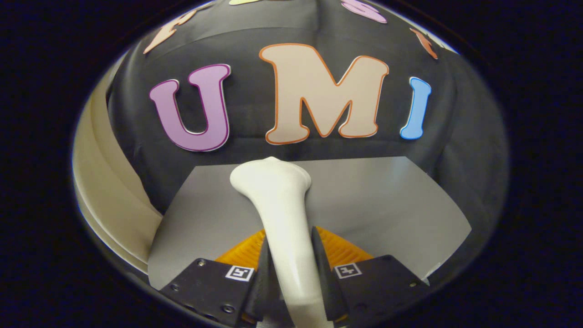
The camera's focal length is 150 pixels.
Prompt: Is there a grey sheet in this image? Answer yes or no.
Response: Yes.

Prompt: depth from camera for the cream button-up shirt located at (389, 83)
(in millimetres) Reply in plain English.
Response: This photo doesn't show any cream button-up shirt.

